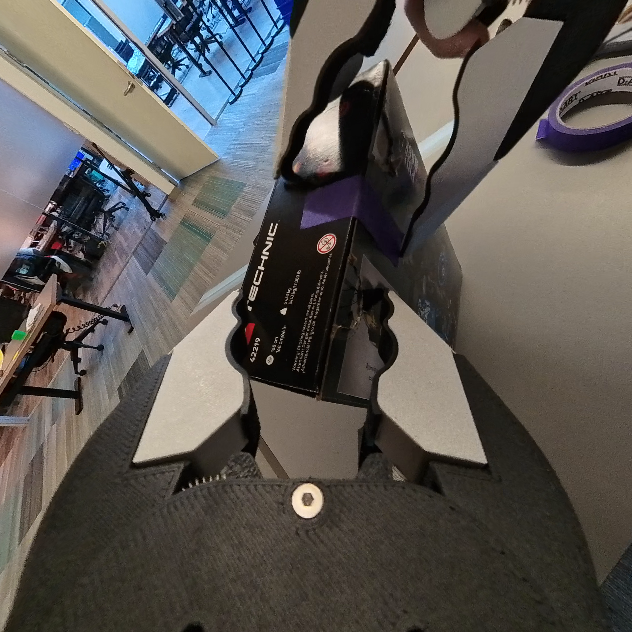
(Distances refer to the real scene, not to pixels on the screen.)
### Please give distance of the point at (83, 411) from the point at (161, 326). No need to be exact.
137 centimeters.

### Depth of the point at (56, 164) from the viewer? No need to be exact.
292 centimeters.

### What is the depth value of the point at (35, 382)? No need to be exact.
407 centimeters.

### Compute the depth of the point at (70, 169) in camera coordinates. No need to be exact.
423 centimeters.

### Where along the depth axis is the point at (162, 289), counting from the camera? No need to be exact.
267 centimeters.

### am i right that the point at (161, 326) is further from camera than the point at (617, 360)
Yes.

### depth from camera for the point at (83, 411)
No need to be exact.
273 centimeters.

